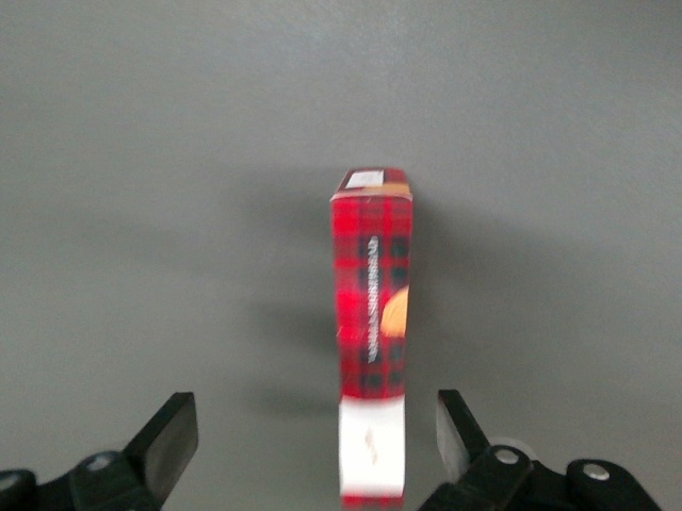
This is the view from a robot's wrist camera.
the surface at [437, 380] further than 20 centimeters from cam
yes
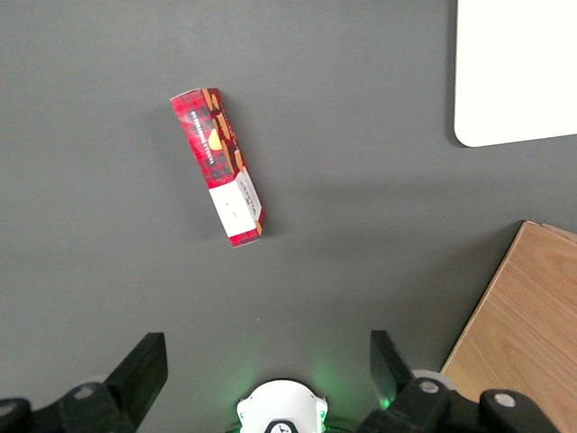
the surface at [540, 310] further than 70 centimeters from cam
no
